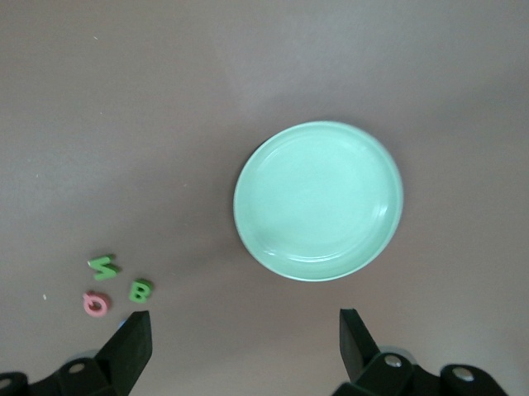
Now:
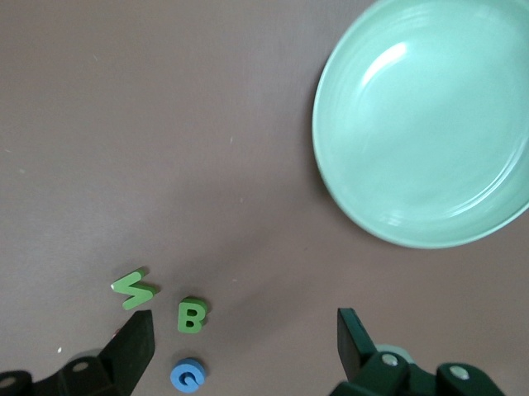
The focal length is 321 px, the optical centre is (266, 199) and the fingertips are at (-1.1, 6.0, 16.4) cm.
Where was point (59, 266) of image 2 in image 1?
[51, 243]
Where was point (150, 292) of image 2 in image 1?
[115, 271]
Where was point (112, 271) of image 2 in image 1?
[90, 252]
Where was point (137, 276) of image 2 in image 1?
[107, 260]
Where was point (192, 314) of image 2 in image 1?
[141, 291]
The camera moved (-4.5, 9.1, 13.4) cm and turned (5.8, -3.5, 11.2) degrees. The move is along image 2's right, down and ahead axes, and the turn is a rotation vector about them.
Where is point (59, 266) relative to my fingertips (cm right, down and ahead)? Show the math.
Match in image 1: (51, 243)
Lens distortion: small
Without the rotation = (51, 243) rotated by (-5.8, 3.5, -11.2) degrees = (89, 313)
Disparity in y = 313 - 266 = 47 px
Pixels from centre = 313 - 199 = 114 px
Depth = (focal length * move down - pixels from centre * move ahead) / disparity = (321 * 9.1 - 114 * 13.4) / 47 = (2921.1 - 1527.6) / 47 = 1393.5 / 47 = 29.6 cm
Right of the camera ~ -19.4 cm
Down from the camera ~ 6.3 cm
From the fingertips = (right, down, depth) - fingertips = (-19.4, 6.3, 29.6) - (-1.1, 6.0, 16.4) = (-18.3, 0.3, 13.2) cm
If I closed now, would that point be between the fingertips? no
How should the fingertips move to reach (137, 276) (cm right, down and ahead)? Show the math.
Match in image 1: (107, 260)
Lens distortion: small
Without the rotation = (107, 260) rotated by (-5.8, 3.5, -11.2) degrees = (144, 320)
Disparity in y = 320 - 276 = 44 px
Pixels from centre = 320 - 199 = 121 px
Depth = (focal length * move down - pixels from centre * move ahead) / disparity = (321 * 9.1 - 121 * 13.4) / 44 = (2921.1 - 1621.4) / 44 = 1299.7 / 44 = 29.5 cm
Right of the camera = (x - centre x) * depth / focal length = (137 - 266) * 29.5 / 321 = -11.9 cm
Down from the camera = (y - centre y) * depth / focal length = (276 - 199) * 29.5 / 321 = 7.1 cm
From the fingertips = (right, down, depth) - fingertips = (-11.9, 7.1, 29.5) - (-1.1, 6.0, 16.4) = (-10.8, 1.1, 13.1) cm
If I closed now, would that point be between the fingertips? no
